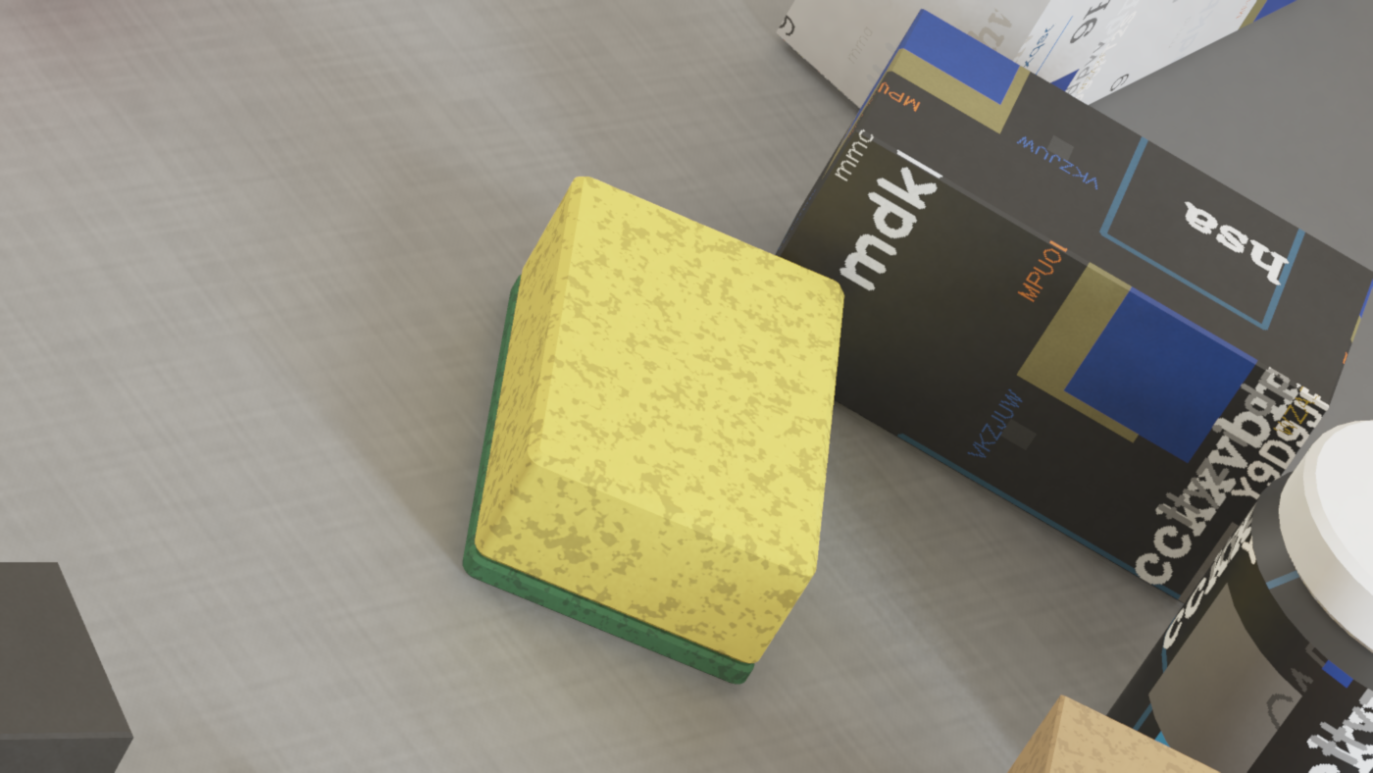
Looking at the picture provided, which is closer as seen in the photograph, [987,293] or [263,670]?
[263,670]

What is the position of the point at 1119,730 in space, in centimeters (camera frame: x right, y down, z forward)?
(9.1, 7.2, 121.1)

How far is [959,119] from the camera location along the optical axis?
1.351 m

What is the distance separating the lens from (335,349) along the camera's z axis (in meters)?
1.306

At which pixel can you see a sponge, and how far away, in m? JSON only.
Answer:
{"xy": [658, 432], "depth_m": 1.271}

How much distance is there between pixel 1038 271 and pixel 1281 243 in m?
0.071

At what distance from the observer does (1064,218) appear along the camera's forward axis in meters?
1.340

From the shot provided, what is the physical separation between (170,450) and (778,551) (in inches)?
5.28

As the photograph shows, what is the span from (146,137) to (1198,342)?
24.7 centimetres

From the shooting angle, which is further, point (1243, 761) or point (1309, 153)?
point (1309, 153)

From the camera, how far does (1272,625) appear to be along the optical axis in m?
1.248

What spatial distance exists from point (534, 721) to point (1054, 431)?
0.576 ft

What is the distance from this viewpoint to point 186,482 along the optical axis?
4.103ft

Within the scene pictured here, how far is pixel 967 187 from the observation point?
1.331 metres

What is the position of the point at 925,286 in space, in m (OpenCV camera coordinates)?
(0.056, -0.023, 1.347)

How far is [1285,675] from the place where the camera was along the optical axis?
1.248 m

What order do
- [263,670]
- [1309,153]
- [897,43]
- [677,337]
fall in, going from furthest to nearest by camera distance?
1. [1309,153]
2. [897,43]
3. [677,337]
4. [263,670]

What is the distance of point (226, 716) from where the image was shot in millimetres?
1202
